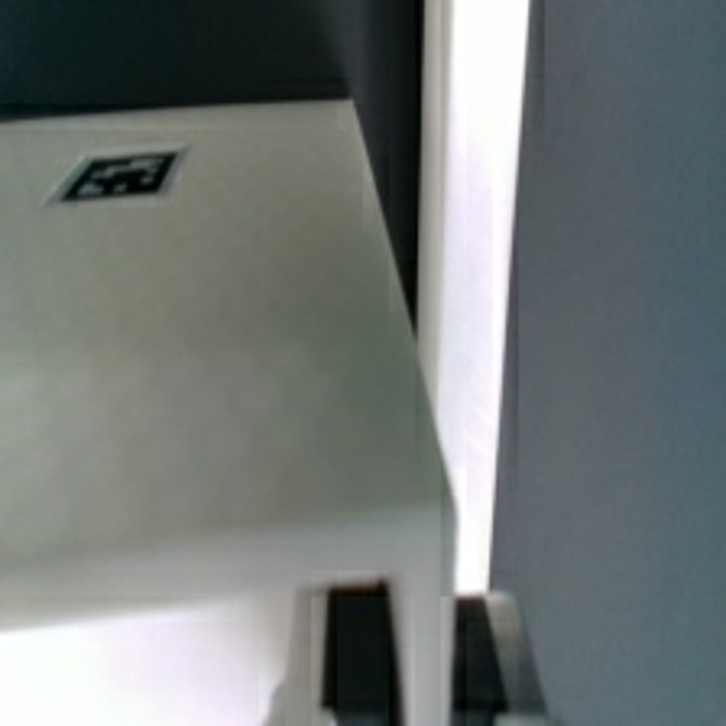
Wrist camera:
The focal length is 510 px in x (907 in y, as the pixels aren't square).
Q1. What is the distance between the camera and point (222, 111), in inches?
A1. Approx. 6.1 in.

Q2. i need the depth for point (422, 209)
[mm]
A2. Approx. 164 mm.

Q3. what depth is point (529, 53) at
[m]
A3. Approx. 0.166 m.

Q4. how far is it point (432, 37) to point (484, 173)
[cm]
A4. Approx. 2.7 cm.

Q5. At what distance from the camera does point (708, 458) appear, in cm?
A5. Approx. 21.5 cm.

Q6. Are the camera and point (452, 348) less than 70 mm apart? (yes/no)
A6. No.

